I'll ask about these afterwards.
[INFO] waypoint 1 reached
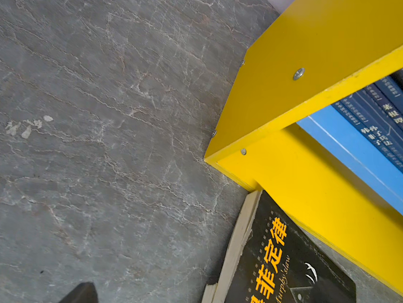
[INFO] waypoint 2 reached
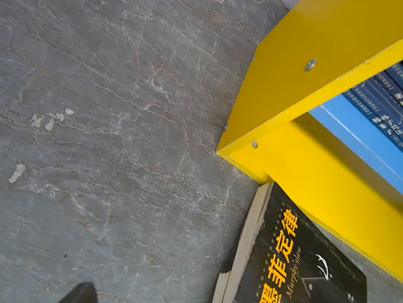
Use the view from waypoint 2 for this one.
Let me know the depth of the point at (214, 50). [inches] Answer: about 13.9 inches
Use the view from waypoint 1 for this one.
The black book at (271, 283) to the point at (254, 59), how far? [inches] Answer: about 10.4 inches
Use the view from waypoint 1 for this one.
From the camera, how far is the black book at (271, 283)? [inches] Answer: about 10.4 inches
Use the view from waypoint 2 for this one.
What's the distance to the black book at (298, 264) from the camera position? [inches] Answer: about 11.3 inches
